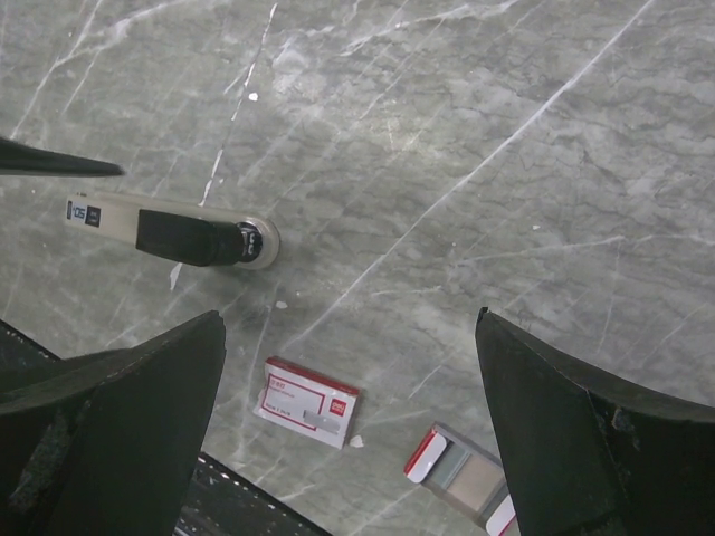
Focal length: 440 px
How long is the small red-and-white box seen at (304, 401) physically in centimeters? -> roughly 6.3 cm
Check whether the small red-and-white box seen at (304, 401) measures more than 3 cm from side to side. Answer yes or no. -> yes
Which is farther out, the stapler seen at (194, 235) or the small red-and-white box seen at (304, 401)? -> the small red-and-white box
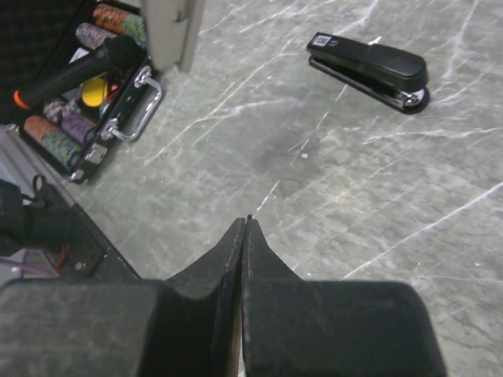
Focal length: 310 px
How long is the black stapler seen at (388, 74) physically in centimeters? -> roughly 14.5 cm
